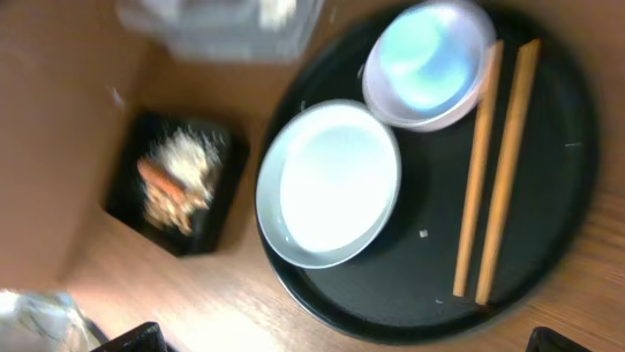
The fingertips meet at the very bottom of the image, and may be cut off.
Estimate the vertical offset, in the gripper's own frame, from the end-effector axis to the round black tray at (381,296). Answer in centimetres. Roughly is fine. The TCP, moving up or down in the tool frame to center on the round black tray at (381,296), needs to go 17 cm down.
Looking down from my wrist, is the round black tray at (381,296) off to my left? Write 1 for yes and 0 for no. 0
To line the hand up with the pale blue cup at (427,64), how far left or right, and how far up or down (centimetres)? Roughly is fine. Translate 8 cm to the right and 5 cm up.
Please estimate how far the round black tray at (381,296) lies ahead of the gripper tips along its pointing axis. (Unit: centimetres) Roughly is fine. Close to 23 cm.
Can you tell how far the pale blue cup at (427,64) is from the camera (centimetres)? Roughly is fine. Around 35 cm.
